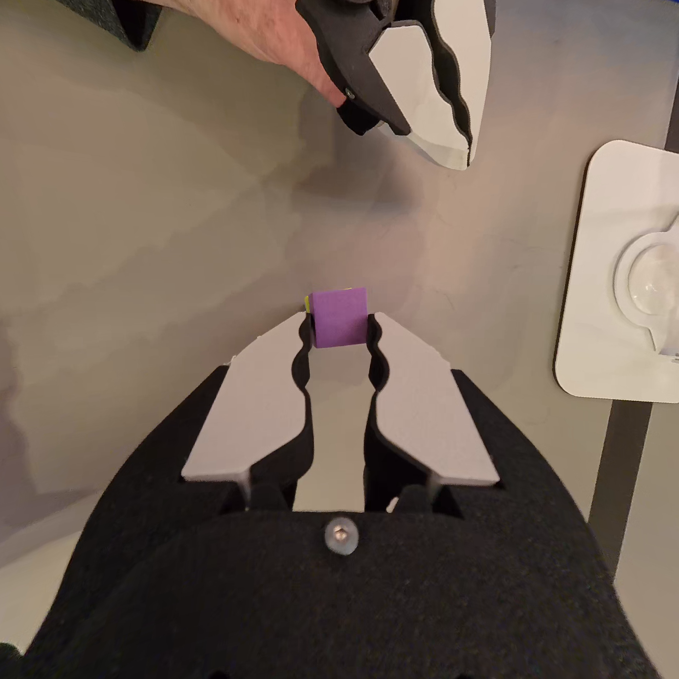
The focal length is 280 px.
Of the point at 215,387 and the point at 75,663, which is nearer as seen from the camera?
the point at 75,663

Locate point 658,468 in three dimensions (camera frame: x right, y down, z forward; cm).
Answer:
(32.6, 13.2, 29.1)

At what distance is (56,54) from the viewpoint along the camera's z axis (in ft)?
0.61

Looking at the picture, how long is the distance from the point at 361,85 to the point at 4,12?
9.61 inches

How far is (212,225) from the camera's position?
0.693 ft

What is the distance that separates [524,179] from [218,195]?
0.25 meters

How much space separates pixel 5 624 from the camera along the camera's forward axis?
0.703ft

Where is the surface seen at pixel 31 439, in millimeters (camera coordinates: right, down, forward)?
(-223, 72, 206)

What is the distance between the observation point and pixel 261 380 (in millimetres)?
87

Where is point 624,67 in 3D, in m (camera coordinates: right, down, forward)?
(0.245, -0.234, 0.245)

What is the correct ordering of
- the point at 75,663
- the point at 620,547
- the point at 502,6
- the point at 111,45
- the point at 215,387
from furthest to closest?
the point at 620,547, the point at 502,6, the point at 111,45, the point at 215,387, the point at 75,663

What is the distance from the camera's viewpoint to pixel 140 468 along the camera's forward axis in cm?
6.3

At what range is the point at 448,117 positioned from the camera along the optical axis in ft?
0.52

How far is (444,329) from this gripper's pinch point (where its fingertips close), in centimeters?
13.6

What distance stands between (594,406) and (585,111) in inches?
10.41

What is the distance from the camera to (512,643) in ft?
0.13

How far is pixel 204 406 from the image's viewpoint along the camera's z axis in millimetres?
78

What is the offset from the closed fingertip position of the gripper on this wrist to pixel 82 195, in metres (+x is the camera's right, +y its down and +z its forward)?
(-0.179, -0.089, 0.054)

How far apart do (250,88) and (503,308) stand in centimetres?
26.4

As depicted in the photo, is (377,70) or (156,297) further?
(156,297)

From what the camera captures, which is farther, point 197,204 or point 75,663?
point 197,204

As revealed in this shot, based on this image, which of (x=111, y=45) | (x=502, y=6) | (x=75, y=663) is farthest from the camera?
(x=502, y=6)

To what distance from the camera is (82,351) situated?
0.21 m

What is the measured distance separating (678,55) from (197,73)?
40.7 centimetres

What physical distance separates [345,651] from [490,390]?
0.26 metres

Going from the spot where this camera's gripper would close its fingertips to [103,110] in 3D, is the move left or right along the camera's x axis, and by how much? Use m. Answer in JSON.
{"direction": "left", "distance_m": 0.161}

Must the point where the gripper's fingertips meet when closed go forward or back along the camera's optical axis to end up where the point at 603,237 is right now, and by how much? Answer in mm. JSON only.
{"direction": "forward", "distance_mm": 111}
